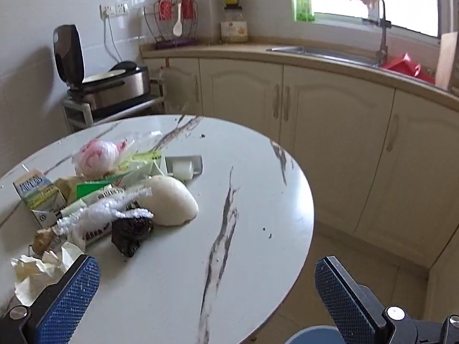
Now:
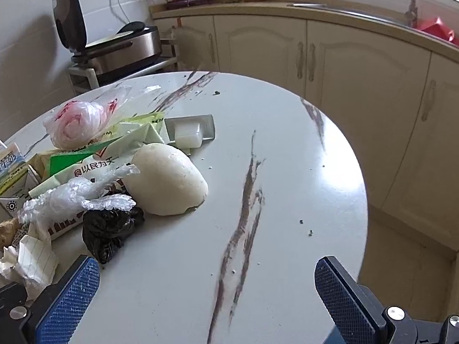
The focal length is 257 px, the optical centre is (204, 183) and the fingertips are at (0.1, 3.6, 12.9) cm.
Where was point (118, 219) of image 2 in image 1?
[144, 225]
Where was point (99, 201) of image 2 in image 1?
[128, 212]
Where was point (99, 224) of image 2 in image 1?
[128, 229]
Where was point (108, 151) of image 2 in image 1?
[123, 181]
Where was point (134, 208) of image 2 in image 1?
[151, 218]
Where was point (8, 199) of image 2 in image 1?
[40, 212]
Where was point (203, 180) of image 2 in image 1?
[195, 202]
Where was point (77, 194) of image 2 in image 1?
[110, 208]
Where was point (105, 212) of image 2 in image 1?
[134, 219]
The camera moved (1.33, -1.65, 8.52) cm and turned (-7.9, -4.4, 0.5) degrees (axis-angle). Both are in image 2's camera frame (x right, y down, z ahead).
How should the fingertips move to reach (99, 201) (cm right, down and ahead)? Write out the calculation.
In image 1: (128, 212)
Lens distortion: small
With the camera's turn undone = (128, 212) rotated by (7.9, 4.4, -0.5) degrees = (150, 177)
Disparity in x = 150 - 99 = 51 px
Pixels from centre = 150 - 204 = -54 px
Depth = (focal length * move right - pixels from centre * move ahead) / disparity = (257 * 1.33 - (-54) * 8.52) / 51 = (341.81 - (-460.08)) / 51 = 801.89 / 51 = 15.7 cm
Right of the camera ≈ -6.9 cm
Down from the camera ≈ 1.2 cm
From the fingertips = (right, down, depth) - fingertips = (-6.9, 1.2, 15.7) - (0.1, 3.6, 12.9) = (-7.0, -2.4, 2.8) cm
Would closing now pinch that exact spot? no
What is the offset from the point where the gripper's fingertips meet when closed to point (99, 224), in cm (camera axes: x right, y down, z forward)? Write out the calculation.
In image 1: (128, 229)
Lens distortion: small
With the camera's turn undone = (128, 229) rotated by (7.9, 4.4, -0.5) degrees = (150, 193)
Disparity in x = 150 - 99 = 51 px
Pixels from centre = 150 - 204 = -54 px
Depth = (focal length * move right - pixels from centre * move ahead) / disparity = (257 * 1.33 - (-54) * 8.52) / 51 = (341.81 - (-460.08)) / 51 = 801.89 / 51 = 15.7 cm
Right of the camera ≈ -6.9 cm
Down from the camera ≈ 2.7 cm
From the fingertips = (right, down, depth) - fingertips = (-6.9, 2.7, 15.7) - (0.1, 3.6, 12.9) = (-7.0, -0.9, 2.8) cm
Would closing now pinch that exact spot? no
